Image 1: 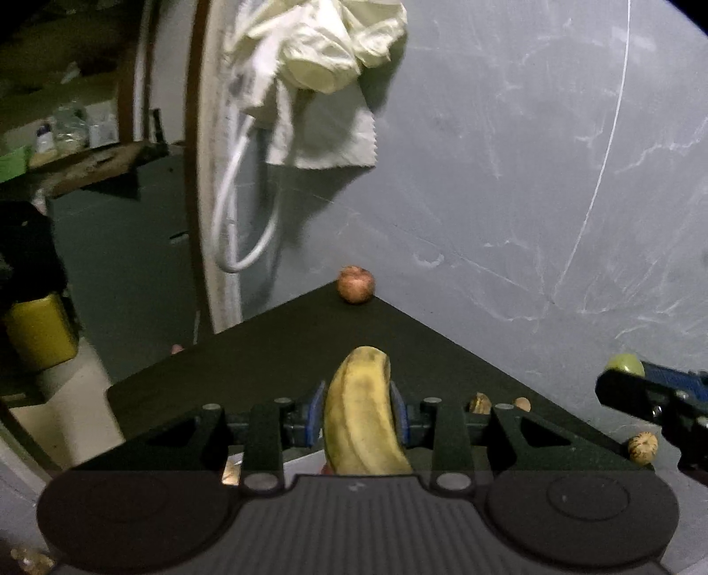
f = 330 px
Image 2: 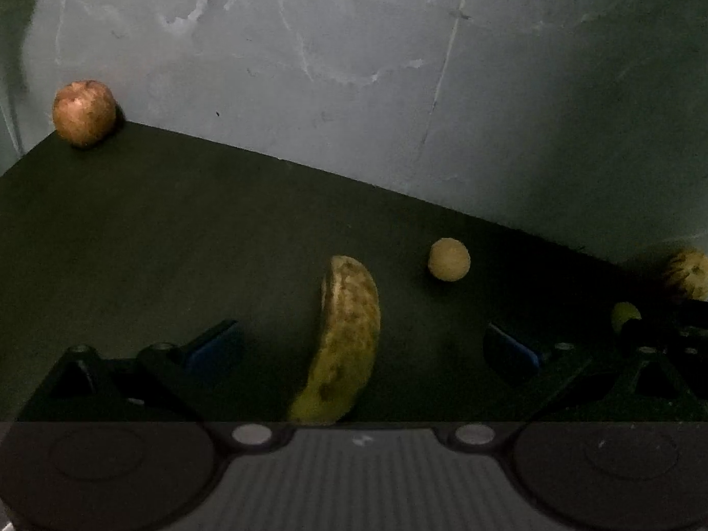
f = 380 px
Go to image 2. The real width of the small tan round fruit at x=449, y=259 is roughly 2.7 centimetres.
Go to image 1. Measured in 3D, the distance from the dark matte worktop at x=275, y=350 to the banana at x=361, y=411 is 36.3 centimetres.
